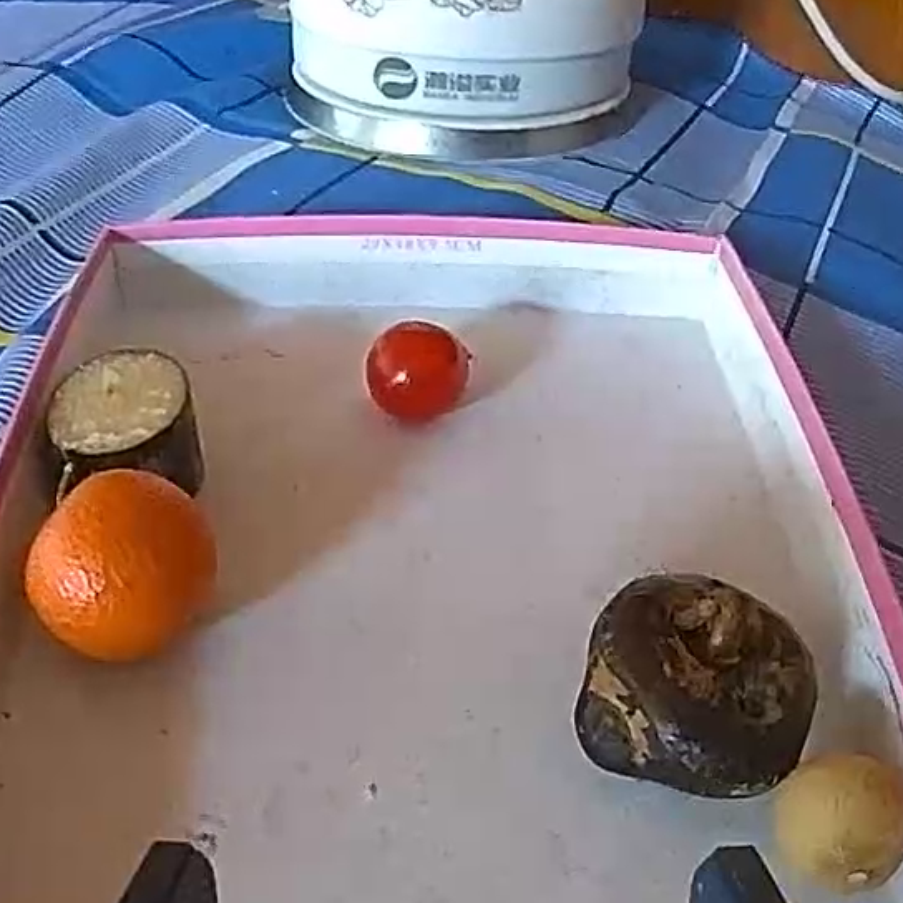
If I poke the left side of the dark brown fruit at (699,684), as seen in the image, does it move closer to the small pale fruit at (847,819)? yes
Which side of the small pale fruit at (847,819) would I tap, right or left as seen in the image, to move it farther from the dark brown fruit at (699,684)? left
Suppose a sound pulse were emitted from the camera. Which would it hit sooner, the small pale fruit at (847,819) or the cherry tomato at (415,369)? the small pale fruit
